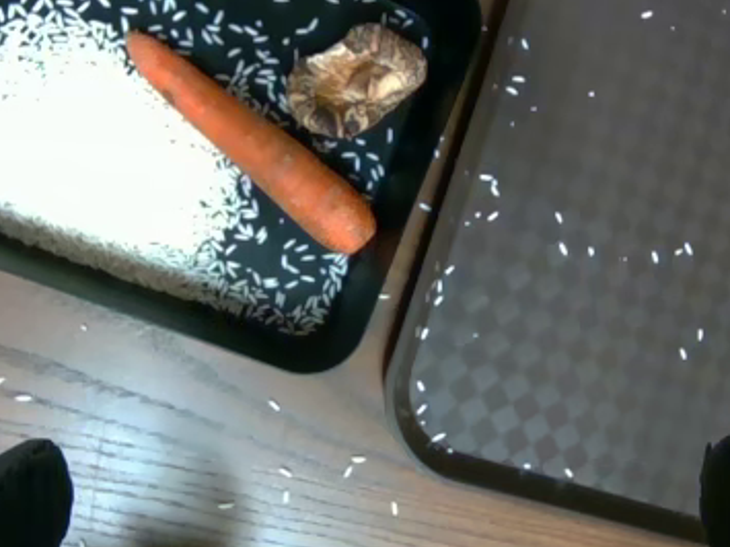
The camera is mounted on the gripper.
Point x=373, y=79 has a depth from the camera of 29.4 centimeters.
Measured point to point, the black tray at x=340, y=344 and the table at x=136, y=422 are 9.9 centimeters apart.
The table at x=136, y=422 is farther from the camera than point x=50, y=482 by 21.6 centimeters.
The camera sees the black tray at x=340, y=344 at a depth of 30.7 centimeters.
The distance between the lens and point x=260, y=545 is 32.4 centimeters.
